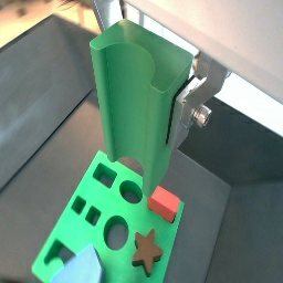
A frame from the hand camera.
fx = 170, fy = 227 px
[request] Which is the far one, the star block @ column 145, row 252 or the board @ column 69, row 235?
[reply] The farther one is the board.
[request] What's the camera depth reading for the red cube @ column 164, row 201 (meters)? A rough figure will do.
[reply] It's about 0.33 m away.
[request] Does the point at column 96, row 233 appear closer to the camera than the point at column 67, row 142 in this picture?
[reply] yes
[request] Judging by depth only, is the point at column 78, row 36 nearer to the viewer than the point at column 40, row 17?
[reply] yes
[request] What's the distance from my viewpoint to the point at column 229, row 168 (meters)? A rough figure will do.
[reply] Estimated at 0.43 m.
